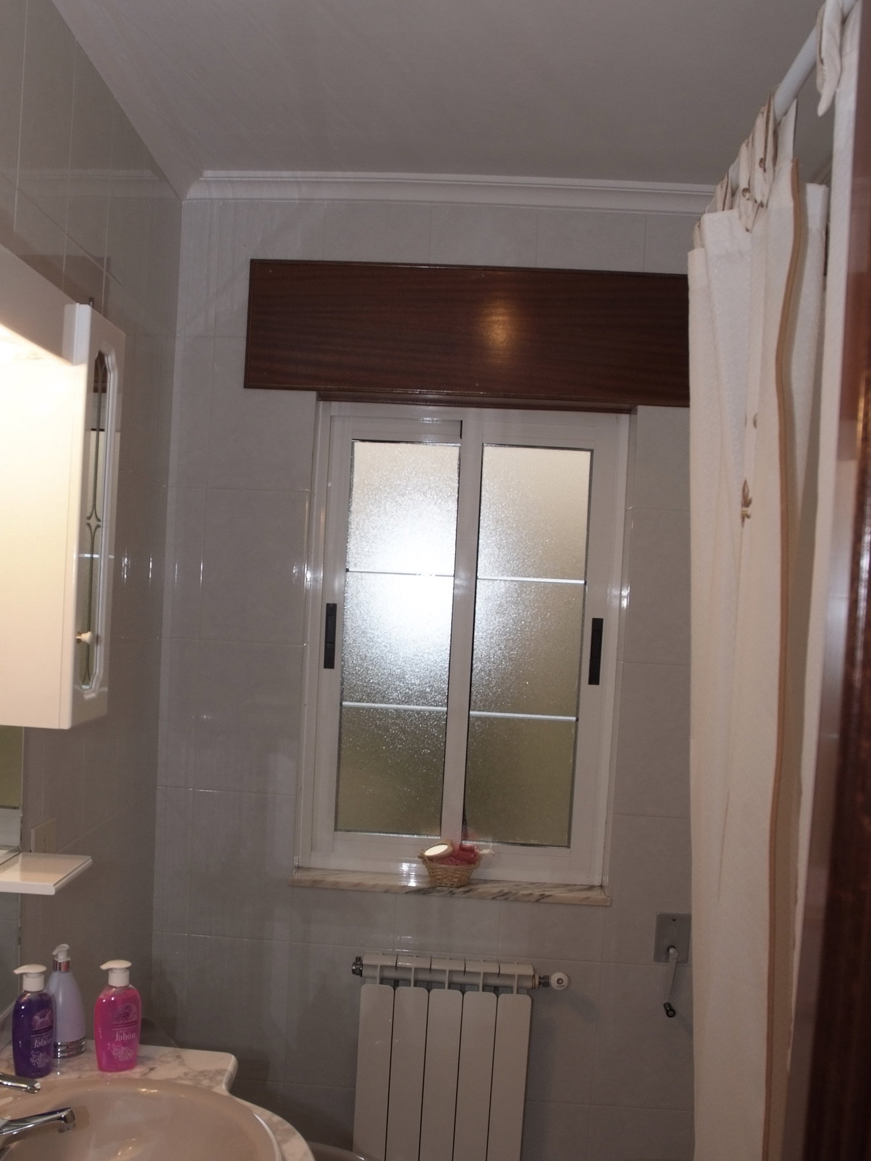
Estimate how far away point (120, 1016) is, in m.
1.79
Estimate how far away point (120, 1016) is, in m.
1.79
